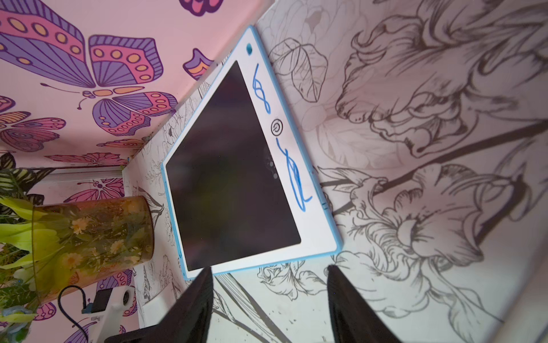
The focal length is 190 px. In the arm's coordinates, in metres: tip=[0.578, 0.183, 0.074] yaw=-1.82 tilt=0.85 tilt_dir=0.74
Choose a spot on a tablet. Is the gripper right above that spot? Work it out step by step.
Tablet: at (250, 211)
Spot straight below the gripper: (325, 244)
Error right in the picture ≈ -0.081 m
Error up in the picture ≈ 0.007 m
Picture right, in the arm's axes = (cos(yaw), sin(yaw)) = (cos(-1.82), sin(-1.82)) = (-0.247, -0.969)
Picture up, in the arm's axes = (-sin(yaw), cos(yaw)) = (0.969, -0.247)
Move = error right · picture right + error up · picture up = -0.081 · (-0.247, -0.969) + 0.007 · (0.969, -0.247) = (0.027, 0.077) m
New position = tip + move = (0.578, 0.183) + (0.027, 0.077) = (0.605, 0.260) m
Length of the move = √(0.027² + 0.077²) = 0.082 m
Lined up (within 0.02 m)? 0.082 ≥ 0.02, so no
